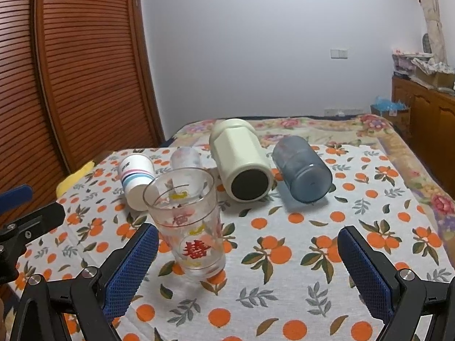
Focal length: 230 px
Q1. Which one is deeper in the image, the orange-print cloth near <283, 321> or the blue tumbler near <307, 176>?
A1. the blue tumbler

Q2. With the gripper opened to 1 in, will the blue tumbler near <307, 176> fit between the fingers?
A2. no

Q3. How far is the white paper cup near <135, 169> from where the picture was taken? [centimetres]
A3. 32.6 cm

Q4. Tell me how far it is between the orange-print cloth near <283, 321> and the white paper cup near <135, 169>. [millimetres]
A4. 296 mm

